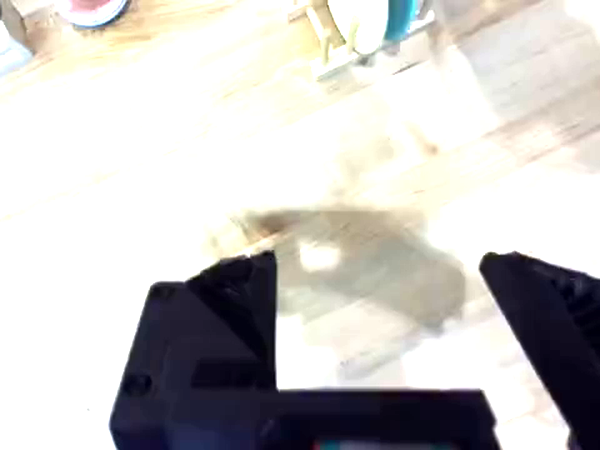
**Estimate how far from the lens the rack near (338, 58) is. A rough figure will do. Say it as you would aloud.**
forty-four centimetres

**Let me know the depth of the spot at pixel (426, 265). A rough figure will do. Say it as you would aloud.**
forty-four centimetres

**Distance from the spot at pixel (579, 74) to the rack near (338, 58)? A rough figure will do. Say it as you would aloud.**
twenty-three centimetres

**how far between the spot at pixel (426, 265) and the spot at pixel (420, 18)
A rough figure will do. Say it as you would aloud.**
twenty-three centimetres

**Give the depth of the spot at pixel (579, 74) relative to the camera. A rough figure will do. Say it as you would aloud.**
forty-five centimetres

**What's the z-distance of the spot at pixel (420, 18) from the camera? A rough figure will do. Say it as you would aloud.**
forty-four centimetres

